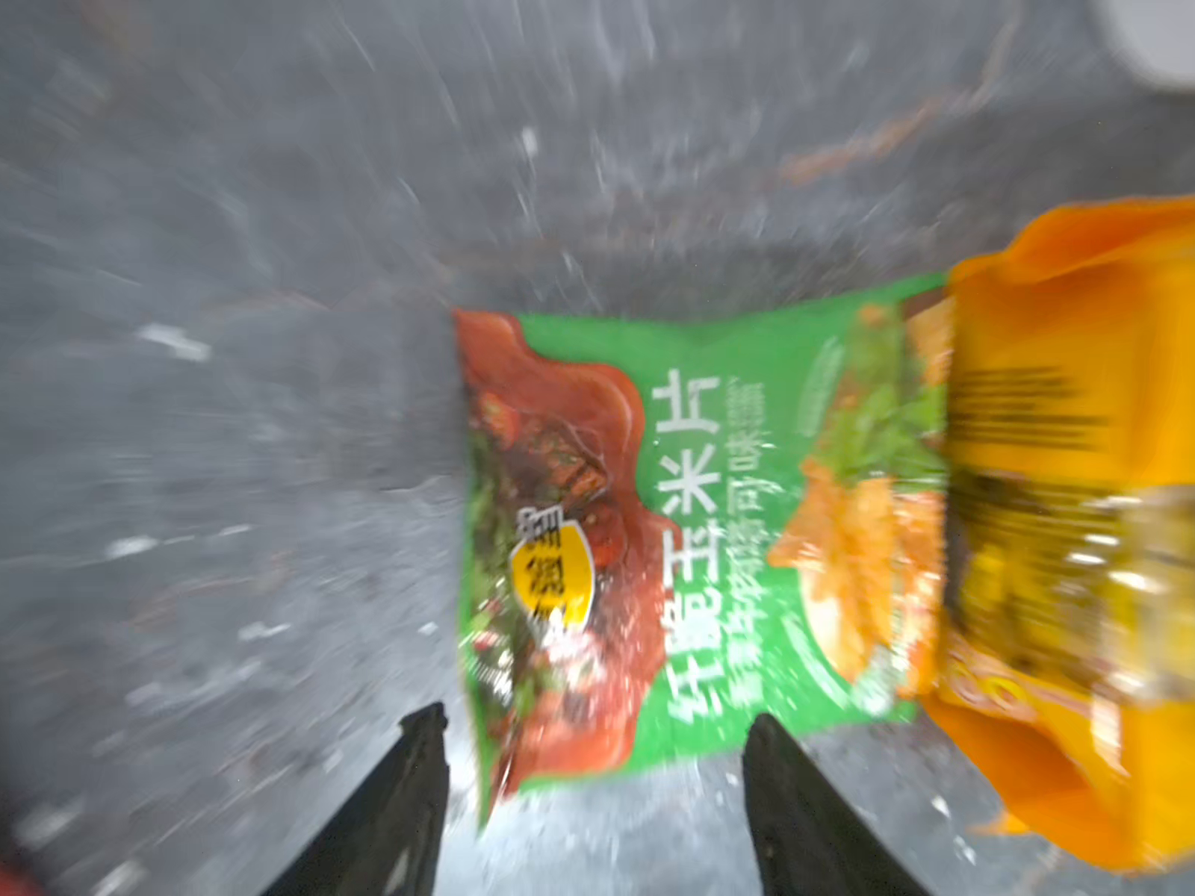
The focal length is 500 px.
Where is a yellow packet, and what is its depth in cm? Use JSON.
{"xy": [1140, 695], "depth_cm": 11.3}
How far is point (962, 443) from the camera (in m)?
0.141
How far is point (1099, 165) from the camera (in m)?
0.177
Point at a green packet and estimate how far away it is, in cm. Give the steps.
Location: (702, 580)
Edge pixels: (465, 565), (941, 529)
Size in pixels = √((941 − 465)² + (565 − 529)²) = 477 px
Real size ≈ 12.9 cm
Distance from the camera = focal length × real size ÷ size in pixels = 500 × 12.9 ÷ 477 = 13.5 cm
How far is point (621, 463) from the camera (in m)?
0.124
